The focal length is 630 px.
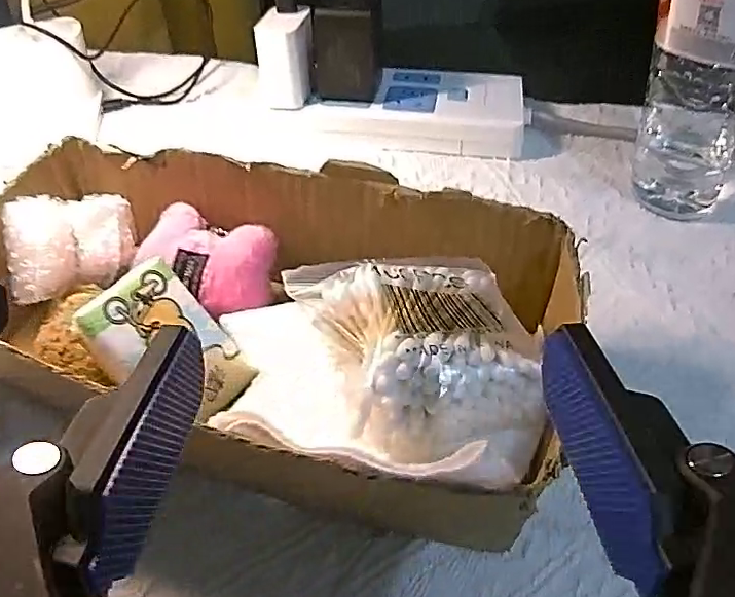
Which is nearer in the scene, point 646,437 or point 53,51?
point 646,437

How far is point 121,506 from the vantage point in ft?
0.270

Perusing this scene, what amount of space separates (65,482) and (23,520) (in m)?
0.011

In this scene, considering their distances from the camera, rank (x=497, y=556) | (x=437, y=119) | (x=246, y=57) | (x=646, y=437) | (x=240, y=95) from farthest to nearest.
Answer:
(x=246, y=57)
(x=240, y=95)
(x=437, y=119)
(x=497, y=556)
(x=646, y=437)

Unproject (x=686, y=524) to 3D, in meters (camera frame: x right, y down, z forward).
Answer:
(0.043, 0.033, 0.076)

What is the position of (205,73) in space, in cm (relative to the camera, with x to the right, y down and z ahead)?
(-13.5, -18.0, 48.3)

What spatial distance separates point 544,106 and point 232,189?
0.257m

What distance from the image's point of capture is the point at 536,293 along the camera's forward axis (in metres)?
0.278

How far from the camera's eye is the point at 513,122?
1.270 feet

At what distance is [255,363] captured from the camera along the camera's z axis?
256mm

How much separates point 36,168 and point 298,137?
0.181 meters

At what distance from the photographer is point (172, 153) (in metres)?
0.291

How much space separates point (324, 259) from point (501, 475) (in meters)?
0.156

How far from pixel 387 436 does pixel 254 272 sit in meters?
0.127

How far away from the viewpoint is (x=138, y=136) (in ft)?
1.406

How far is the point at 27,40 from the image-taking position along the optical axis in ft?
1.294

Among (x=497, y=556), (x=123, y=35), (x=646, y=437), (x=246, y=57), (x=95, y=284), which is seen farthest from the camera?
(x=246, y=57)

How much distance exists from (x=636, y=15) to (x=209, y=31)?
2.079 feet

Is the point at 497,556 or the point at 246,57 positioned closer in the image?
the point at 497,556

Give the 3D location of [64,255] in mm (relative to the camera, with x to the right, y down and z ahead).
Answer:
(-141, -15, 273)

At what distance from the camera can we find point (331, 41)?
375 mm

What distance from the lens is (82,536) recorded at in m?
0.075

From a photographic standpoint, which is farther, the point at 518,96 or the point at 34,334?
the point at 518,96
